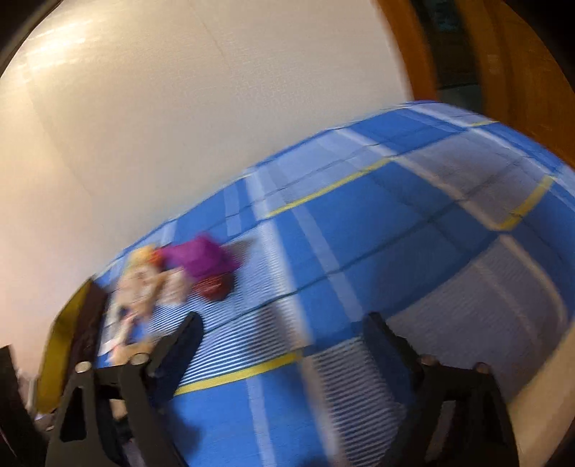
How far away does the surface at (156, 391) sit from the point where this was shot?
6.0 cm
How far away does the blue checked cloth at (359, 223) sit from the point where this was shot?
17.2 cm
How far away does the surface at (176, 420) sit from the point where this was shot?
11.7 cm
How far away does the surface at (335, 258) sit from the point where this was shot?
16.0 cm
